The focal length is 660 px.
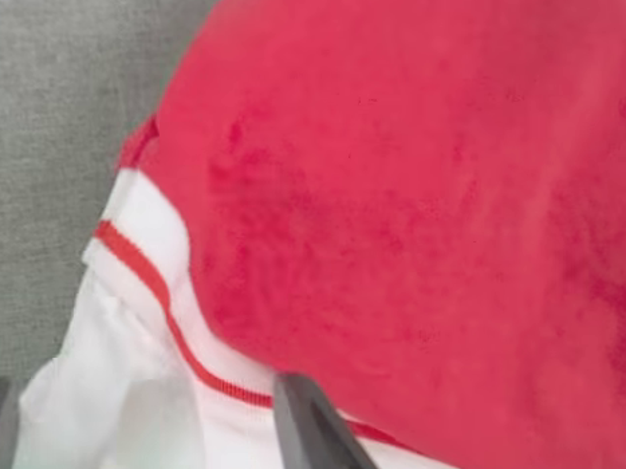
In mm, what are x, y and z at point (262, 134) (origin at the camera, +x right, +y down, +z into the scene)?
(-10, -19, 126)

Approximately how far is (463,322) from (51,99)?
116mm

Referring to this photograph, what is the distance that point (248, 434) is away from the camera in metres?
0.13

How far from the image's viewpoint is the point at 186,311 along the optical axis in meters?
0.12

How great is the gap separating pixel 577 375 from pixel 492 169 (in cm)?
5.0

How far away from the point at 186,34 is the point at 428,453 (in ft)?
0.41

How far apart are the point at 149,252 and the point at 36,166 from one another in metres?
0.07

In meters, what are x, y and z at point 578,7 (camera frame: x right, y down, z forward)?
(0.054, -0.047, 0.156)

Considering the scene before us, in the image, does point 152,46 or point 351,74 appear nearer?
point 351,74

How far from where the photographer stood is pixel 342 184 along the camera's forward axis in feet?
0.43

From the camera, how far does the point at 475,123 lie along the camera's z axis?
145 millimetres

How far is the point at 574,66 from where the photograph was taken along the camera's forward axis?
0.15 metres

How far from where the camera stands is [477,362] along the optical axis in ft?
0.49

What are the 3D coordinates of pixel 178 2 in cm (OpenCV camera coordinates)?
(-3.8, -6.6, 18.7)

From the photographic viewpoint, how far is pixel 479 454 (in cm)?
15.4

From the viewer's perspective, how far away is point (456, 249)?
5.66 inches

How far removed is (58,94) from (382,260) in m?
0.10

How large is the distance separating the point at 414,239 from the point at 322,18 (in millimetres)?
47

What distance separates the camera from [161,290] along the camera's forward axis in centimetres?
11.8
